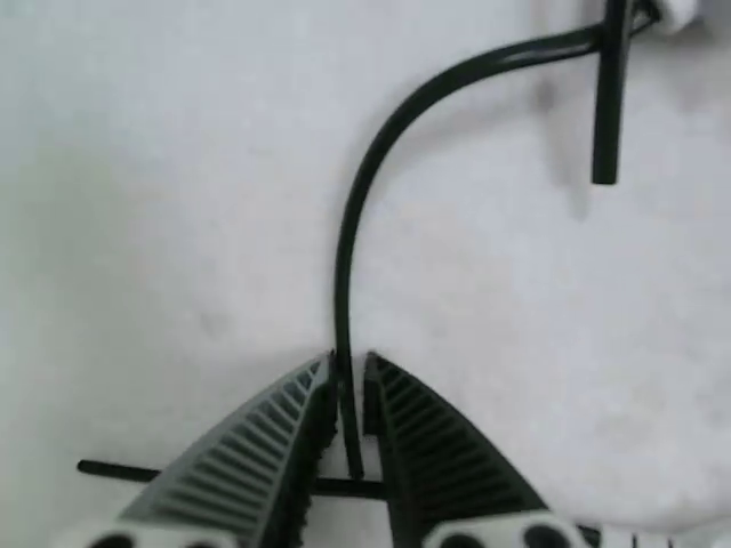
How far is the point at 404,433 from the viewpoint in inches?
3.93

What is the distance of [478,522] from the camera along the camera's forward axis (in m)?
0.077

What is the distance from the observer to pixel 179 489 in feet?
0.285

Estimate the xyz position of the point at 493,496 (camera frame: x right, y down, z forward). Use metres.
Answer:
(0.023, 0.037, 0.086)

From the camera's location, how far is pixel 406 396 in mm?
110

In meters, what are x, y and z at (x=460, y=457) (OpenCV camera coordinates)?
(0.019, 0.034, 0.093)

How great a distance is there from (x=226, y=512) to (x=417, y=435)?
1.45 inches

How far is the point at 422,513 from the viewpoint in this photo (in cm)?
8.3

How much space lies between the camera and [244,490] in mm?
87

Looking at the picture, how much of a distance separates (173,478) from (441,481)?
0.046 metres

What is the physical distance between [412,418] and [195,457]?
0.041 metres

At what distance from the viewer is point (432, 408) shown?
0.106 meters

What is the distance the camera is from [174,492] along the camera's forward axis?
0.283 ft

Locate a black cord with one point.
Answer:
(342, 274)
